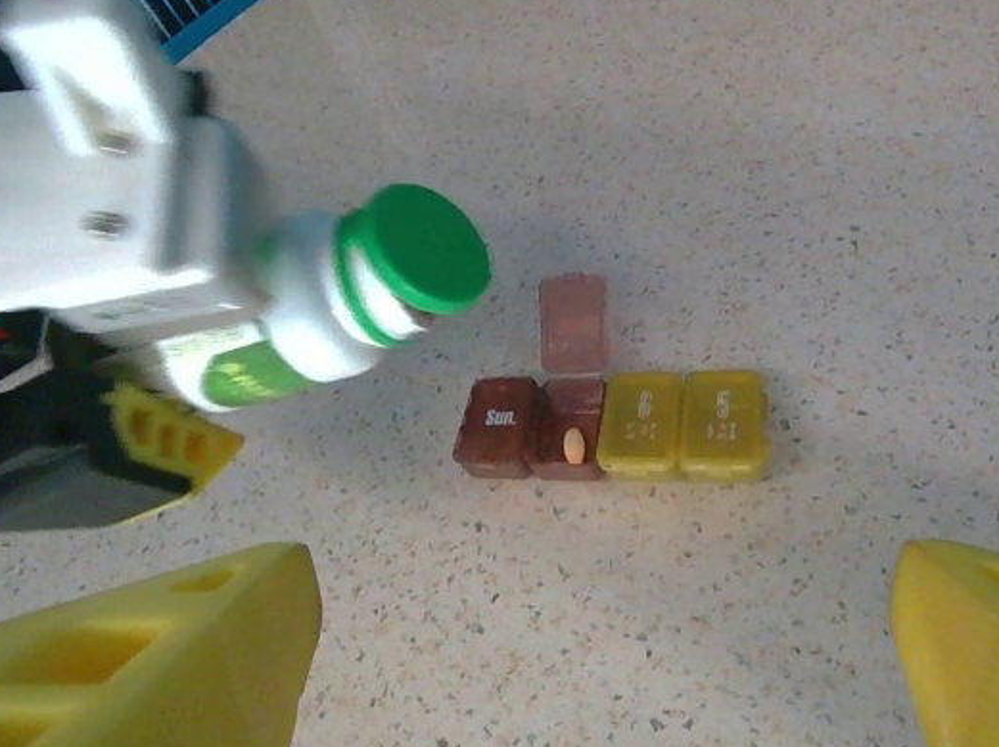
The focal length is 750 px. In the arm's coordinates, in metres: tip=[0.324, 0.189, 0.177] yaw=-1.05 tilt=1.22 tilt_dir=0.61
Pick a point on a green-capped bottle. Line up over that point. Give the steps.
Green-capped bottle: pixel (330, 316)
Going straight down, the gripper lands: below the picture
Error right in the picture ≈ -0.079 m
Error up in the picture ≈ 0.091 m
Picture right, in the arm's axes = (cos(yaw), sin(yaw)) = (cos(-1.05), sin(-1.05)) = (0.498, -0.867)
Picture up, in the arm's axes = (-sin(yaw), cos(yaw)) = (0.867, 0.498)
Move = error right × picture right + error up × picture up = -0.079 × (0.498, -0.867) + 0.091 × (0.867, 0.498) = (0.040, 0.114) m
Goal = tip + move = (0.324, 0.189) + (0.040, 0.114) = (0.364, 0.303) m
Distance to move = √(0.040² + 0.114²) = 0.121 m
Lined up before moving (within 0.02 m)? 0.121 ≥ 0.02, so no
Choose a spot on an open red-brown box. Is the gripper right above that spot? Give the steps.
Open red-brown box: pixel (572, 445)
Going straight down, the gripper lands: below the picture
Error right in the picture ≈ -0.044 m
Error up in the picture ≈ 0.110 m
Picture right, in the arm's axes = (cos(yaw), sin(yaw)) = (cos(-1.05), sin(-1.05)) = (0.498, -0.867)
Picture up, in the arm's axes = (-sin(yaw), cos(yaw)) = (0.867, 0.498)
Move = error right × picture right + error up × picture up = -0.044 × (0.498, -0.867) + 0.110 × (0.867, 0.498) = (0.073, 0.093) m
Goal = tip + move = (0.324, 0.189) + (0.073, 0.093) = (0.397, 0.282) m
Distance to move = √(0.073² + 0.093²) = 0.118 m
Lined up (within 0.02 m)? 0.118 ≥ 0.02, so no
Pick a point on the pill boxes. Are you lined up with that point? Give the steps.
Pill boxes: pixel (612, 424)
Going straight down, the gripper lands: below the picture
Error right in the picture ≈ -0.029 m
Error up in the picture ≈ 0.117 m
Picture right, in the arm's axes = (cos(yaw), sin(yaw)) = (cos(-1.05), sin(-1.05)) = (0.498, -0.867)
Picture up, in the arm's axes = (-sin(yaw), cos(yaw)) = (0.867, 0.498)
Move = error right × picture right + error up × picture up = -0.029 × (0.498, -0.867) + 0.117 × (0.867, 0.498) = (0.087, 0.083) m
Goal = tip + move = (0.324, 0.189) + (0.087, 0.083) = (0.411, 0.272) m
Distance to move = √(0.087² + 0.083²) = 0.120 m
Lined up (within 0.02 m)? 0.120 ≥ 0.02, so no
